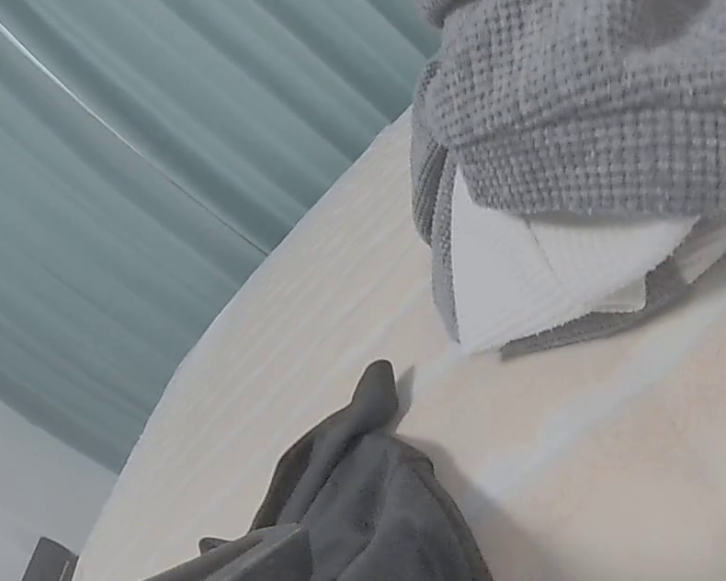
Relative to the camera, point column 233, row 343 sits at a depth of 763 millimeters.
Measured from the camera, point column 561, row 500 is 111 millimeters away.
The range offset of point column 143, row 451 beyond point column 357, row 364 is 714 millimeters.
Along the camera's viewing axis, point column 160, row 322 is 1834 millimeters out.
